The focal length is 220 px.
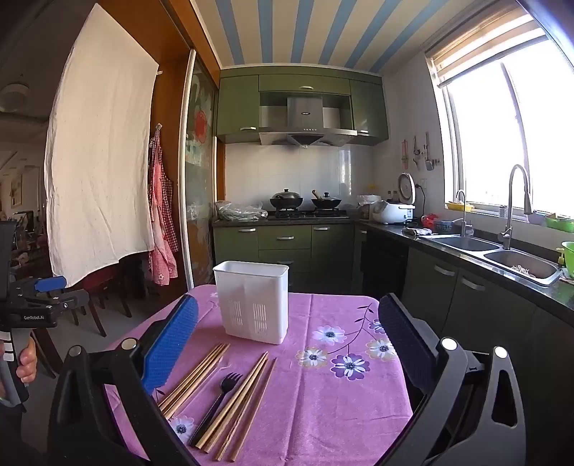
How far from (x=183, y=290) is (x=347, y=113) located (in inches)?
88.75

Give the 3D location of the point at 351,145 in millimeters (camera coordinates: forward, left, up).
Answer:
(2351, -770, 1067)

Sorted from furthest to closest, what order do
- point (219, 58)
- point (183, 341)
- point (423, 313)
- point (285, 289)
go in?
point (219, 58), point (423, 313), point (285, 289), point (183, 341)

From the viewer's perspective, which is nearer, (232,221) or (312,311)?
(312,311)

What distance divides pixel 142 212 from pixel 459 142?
2.34 metres

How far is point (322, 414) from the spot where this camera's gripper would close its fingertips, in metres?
0.25

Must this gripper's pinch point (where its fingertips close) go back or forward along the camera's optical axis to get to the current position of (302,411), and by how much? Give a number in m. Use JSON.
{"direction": "forward", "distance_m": 0.116}

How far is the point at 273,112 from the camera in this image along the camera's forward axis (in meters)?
2.22

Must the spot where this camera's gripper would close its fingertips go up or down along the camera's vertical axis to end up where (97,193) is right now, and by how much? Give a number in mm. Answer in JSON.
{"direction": "up", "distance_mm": 260}

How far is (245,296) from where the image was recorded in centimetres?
40.5

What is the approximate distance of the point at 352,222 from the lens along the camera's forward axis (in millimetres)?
1927

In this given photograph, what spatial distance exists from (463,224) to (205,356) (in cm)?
144.4

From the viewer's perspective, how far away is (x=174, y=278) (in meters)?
1.38

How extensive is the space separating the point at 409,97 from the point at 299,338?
220.6 cm

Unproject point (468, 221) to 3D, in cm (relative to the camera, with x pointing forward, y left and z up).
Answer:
(107.9, -120.6, 9.8)

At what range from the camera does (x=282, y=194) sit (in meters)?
2.07

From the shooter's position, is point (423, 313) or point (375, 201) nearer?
point (423, 313)

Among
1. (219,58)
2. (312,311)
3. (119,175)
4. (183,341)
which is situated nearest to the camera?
(183,341)

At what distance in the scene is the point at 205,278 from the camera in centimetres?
170.8

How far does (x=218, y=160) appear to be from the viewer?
2.11 m

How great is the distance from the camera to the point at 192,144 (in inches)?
57.27

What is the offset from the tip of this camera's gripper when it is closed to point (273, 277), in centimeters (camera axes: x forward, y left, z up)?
(25.1, 2.1, -3.4)

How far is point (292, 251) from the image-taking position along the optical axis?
1.97 meters

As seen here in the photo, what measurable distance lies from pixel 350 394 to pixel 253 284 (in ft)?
0.84

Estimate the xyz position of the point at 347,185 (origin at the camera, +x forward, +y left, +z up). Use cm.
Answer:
(242.0, -70.9, 58.6)

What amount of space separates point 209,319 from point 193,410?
11.07 inches

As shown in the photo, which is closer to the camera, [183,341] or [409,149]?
[183,341]
